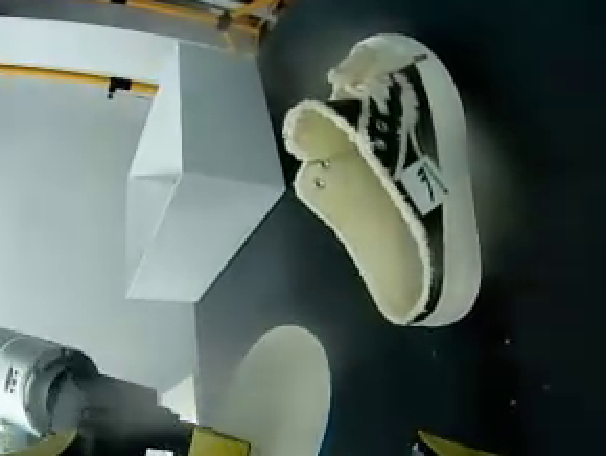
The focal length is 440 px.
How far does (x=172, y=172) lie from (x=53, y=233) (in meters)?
0.956

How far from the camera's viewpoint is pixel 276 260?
22.72 inches

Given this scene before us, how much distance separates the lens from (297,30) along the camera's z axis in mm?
605

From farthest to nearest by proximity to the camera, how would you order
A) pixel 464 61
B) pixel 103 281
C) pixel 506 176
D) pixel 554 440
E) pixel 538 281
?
pixel 103 281, pixel 464 61, pixel 506 176, pixel 538 281, pixel 554 440

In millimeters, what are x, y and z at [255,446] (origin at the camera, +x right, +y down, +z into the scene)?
(-30, 146, 268)

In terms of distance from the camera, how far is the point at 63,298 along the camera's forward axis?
1.481 meters

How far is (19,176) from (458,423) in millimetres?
1884

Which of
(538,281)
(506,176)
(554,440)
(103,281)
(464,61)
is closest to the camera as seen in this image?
(554,440)

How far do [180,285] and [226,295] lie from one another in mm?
101

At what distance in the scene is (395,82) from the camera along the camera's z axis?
0.326 metres

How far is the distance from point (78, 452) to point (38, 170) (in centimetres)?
190.3

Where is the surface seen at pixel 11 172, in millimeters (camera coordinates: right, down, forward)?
(-1227, -279, 1577)

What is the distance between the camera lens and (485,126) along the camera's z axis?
315 mm

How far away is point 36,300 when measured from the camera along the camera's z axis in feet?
4.658

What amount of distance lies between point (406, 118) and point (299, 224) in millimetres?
247

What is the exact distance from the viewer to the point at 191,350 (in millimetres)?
1649

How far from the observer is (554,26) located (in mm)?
260

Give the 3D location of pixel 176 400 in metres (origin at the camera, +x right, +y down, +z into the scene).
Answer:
(-0.412, 0.563, 1.324)

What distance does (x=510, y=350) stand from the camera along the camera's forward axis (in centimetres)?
27.0

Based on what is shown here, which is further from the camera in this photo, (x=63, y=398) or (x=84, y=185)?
(x=84, y=185)

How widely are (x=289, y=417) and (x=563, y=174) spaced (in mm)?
244

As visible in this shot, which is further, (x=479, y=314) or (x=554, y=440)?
(x=479, y=314)
